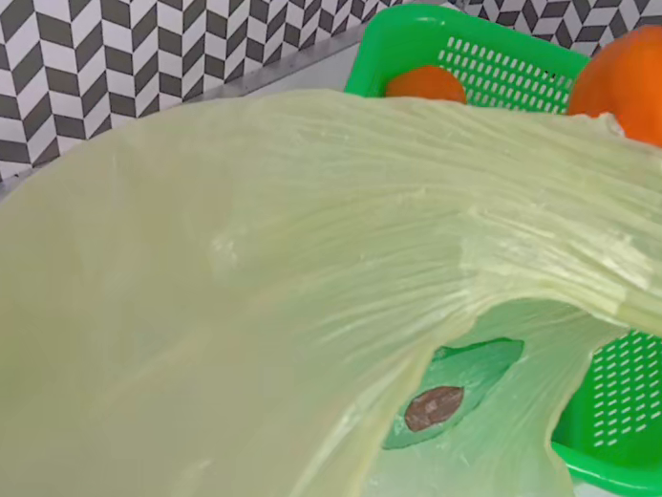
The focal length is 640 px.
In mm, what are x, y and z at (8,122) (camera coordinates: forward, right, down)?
(452, -234, -83)

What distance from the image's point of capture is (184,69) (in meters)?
0.55

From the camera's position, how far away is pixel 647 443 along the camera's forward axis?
0.40 m

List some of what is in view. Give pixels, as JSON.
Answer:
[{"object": "yellow-green avocado-print plastic bag", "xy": [160, 359]}]

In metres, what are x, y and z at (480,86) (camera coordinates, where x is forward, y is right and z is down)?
(0.565, 0.127, -0.127)

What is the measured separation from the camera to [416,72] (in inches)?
21.61

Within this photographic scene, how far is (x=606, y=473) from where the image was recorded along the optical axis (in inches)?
14.00

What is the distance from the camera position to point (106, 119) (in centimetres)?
51.7

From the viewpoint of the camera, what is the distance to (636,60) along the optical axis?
12.71 inches

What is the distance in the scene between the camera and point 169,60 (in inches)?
20.91

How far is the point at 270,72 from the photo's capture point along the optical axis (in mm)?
621
